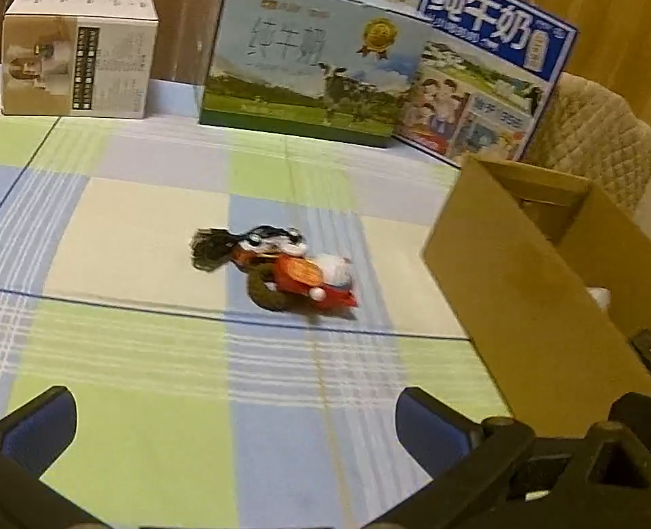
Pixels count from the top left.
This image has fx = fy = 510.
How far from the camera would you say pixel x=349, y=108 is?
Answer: Its depth is about 25.6 inches.
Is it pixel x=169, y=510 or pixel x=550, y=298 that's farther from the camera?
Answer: Pixel x=550, y=298, I'd say.
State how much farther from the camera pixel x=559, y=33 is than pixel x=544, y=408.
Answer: Approximately 8.9 inches.
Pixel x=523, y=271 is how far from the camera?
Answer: 15.3 inches from the camera.
